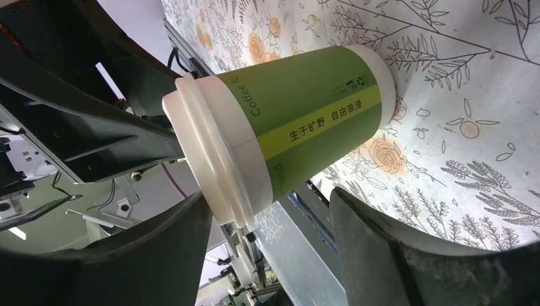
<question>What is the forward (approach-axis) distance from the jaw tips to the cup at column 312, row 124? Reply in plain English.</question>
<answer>Estimated 0.013 metres.</answer>
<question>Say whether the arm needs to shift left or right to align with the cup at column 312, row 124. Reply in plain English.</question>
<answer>Right!</answer>
